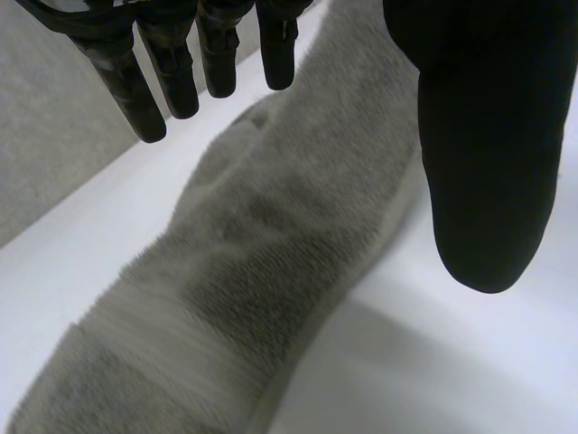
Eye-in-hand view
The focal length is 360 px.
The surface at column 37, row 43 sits 0.562 meters from the camera.
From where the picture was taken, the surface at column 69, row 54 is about 0.591 meters away.
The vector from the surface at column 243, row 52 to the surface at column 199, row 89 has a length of 0.140 meters.
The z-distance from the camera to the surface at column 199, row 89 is 0.737 meters.
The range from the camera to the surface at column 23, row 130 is 0.575 meters.
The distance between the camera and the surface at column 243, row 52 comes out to 0.784 meters.
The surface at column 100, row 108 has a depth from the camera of 0.638 meters.
